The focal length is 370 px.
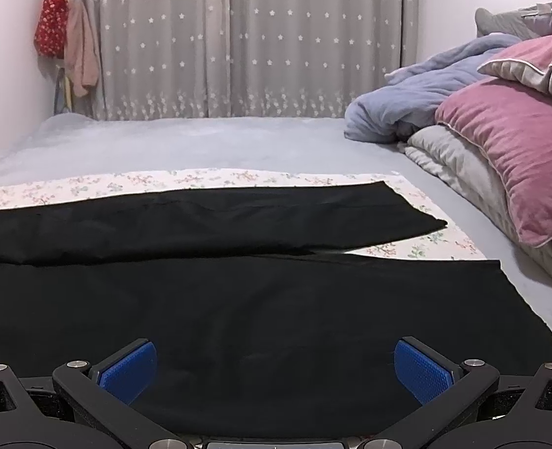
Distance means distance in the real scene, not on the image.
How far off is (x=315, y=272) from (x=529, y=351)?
0.824 feet

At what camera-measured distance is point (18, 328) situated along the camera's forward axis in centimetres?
29.2

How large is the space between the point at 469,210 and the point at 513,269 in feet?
0.680

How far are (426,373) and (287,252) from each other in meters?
0.349

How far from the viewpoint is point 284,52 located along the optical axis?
2.171 m

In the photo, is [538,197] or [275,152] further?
[275,152]

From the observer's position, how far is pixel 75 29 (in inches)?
75.48

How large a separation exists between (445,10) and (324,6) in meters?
0.752

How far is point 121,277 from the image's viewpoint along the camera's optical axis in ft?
1.248

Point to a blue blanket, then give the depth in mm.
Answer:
(424, 99), 920 mm

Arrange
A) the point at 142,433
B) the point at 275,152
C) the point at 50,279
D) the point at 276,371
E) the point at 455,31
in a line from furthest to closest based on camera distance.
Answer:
1. the point at 455,31
2. the point at 275,152
3. the point at 50,279
4. the point at 276,371
5. the point at 142,433

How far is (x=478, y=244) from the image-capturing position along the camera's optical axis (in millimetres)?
495

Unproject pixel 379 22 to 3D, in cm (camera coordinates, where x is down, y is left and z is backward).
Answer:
(-132.7, -66.2, -206.7)

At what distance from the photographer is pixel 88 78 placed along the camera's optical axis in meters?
2.094

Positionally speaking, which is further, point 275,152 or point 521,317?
point 275,152

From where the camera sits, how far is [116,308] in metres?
0.333

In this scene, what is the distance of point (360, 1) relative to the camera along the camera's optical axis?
2014mm

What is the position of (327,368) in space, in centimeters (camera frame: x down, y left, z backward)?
(11.6, -4.2, -28.0)
